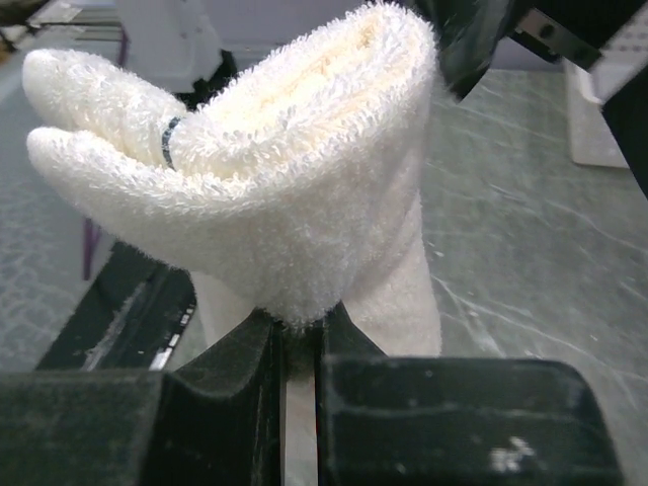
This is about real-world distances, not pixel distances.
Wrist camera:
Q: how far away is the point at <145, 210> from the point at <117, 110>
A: 0.029 m
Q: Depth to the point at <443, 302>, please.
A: 0.387 m
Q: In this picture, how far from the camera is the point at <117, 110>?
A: 0.100 m
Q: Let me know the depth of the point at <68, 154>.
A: 0.096 m
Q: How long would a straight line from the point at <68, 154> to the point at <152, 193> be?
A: 0.027 m
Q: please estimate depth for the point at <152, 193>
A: 0.086 m
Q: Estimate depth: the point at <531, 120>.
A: 0.509 m
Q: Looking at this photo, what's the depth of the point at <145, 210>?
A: 0.088 m
